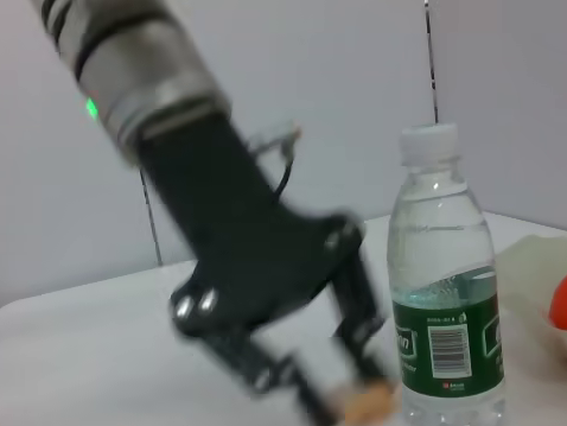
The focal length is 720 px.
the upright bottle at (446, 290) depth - 0.392 m
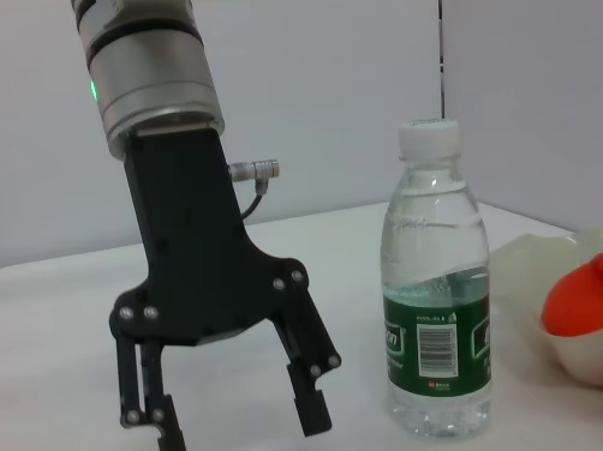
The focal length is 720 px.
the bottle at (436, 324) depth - 0.399 m
